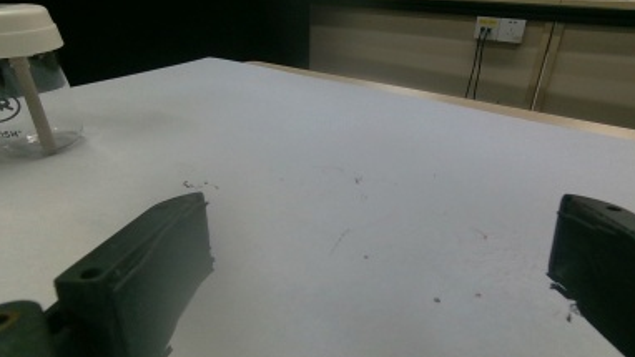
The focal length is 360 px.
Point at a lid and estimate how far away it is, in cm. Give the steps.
Location: (25, 34)
Opposite edges: (28, 5), (28, 55)
Size in pixels = 55 - 5 = 50 px
Physical size ≈ 3.7 cm
Distance = focal length × physical size / size in pixels = 360 × 3.7 / 50 = 26.6 cm
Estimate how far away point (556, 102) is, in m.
1.348
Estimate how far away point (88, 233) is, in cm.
22.6
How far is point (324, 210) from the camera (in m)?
0.248
